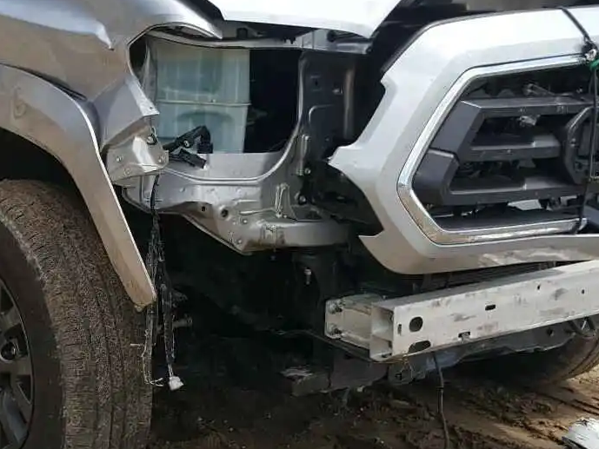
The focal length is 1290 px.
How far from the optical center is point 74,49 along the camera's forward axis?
3.00m

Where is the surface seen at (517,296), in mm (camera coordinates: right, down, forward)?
(525, 173, 3191)

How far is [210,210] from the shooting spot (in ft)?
9.45

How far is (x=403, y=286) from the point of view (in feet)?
10.4

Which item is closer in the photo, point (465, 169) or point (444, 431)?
point (465, 169)

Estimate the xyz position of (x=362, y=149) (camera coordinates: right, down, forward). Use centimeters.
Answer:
(14, -17, 288)

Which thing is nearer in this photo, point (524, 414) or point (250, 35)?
point (250, 35)

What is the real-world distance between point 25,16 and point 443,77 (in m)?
1.04

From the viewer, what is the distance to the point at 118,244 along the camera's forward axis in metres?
2.94

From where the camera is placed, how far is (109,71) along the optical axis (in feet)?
9.57

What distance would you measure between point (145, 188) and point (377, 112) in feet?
1.80

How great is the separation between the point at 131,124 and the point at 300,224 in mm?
453

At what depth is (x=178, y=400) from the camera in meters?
4.27

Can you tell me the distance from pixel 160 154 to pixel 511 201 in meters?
0.88

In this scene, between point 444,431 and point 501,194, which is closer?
point 501,194

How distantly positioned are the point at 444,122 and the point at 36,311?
1059 millimetres

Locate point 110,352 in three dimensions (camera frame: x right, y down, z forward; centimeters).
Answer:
(-45, 30, 305)

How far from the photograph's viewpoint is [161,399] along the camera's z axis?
4235 mm

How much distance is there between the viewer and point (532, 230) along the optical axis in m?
3.20

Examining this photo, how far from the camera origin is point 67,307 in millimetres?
3024

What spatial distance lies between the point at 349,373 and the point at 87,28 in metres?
1.09
